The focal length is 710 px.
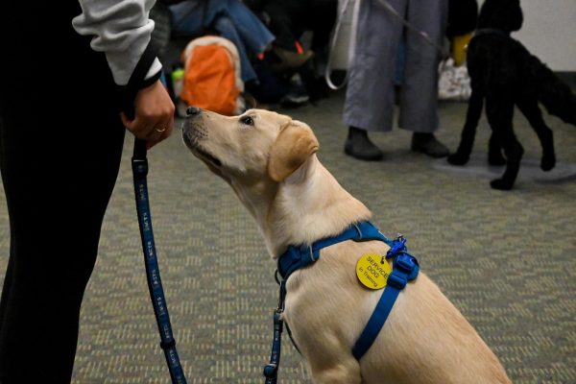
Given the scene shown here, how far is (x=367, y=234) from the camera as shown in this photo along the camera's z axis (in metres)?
1.39

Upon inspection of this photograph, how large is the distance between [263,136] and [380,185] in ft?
6.66

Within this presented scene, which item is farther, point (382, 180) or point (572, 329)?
point (382, 180)

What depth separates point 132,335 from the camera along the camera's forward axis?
6.47ft

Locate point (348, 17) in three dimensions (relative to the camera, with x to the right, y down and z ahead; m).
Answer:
(0.47, -1.36, 5.57)

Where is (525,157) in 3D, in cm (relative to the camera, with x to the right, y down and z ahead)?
(131, -19, 392)

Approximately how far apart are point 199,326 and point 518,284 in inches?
41.8

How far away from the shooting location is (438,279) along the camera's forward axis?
2.35 meters

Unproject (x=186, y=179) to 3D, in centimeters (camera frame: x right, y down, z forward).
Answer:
(-50, -6, 350)

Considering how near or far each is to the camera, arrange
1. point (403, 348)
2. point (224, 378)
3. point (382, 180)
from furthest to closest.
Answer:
1. point (382, 180)
2. point (224, 378)
3. point (403, 348)

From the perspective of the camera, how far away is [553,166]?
3.55m

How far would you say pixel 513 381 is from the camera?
5.86 feet

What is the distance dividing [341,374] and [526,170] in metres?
2.64

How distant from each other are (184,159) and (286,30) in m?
1.67

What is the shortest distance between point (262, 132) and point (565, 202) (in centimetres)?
222

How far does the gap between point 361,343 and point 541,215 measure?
197cm

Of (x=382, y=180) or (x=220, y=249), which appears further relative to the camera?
(x=382, y=180)

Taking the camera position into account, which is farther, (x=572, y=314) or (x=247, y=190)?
(x=572, y=314)

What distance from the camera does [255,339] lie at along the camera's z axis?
1959 millimetres

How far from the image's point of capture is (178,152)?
13.1ft

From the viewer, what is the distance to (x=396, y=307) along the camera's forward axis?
132cm

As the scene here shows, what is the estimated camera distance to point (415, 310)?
1316mm

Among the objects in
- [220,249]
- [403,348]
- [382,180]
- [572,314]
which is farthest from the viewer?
[382,180]
